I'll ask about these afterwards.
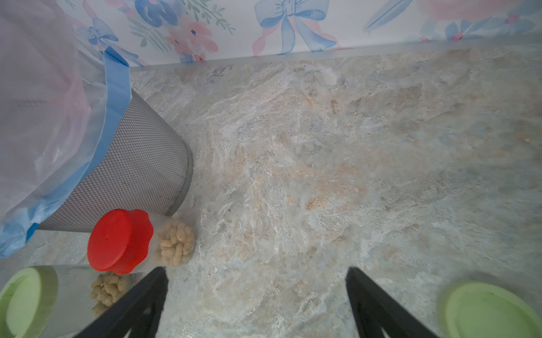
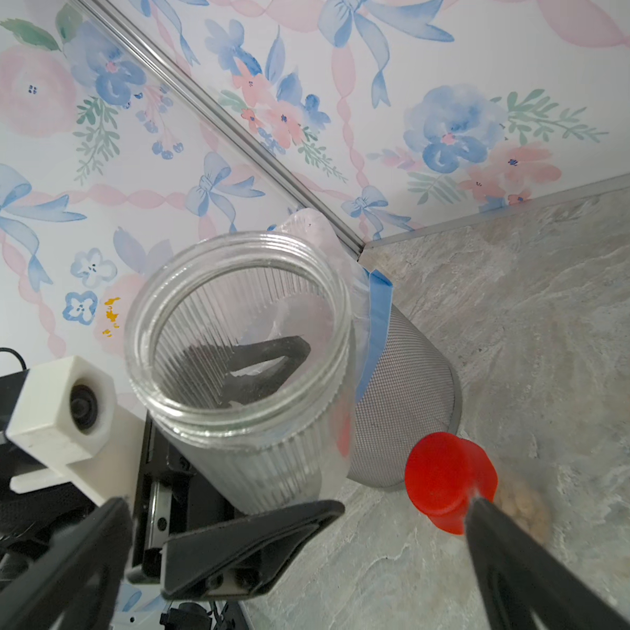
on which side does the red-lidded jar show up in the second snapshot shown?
right
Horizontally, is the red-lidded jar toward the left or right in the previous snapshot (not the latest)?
left
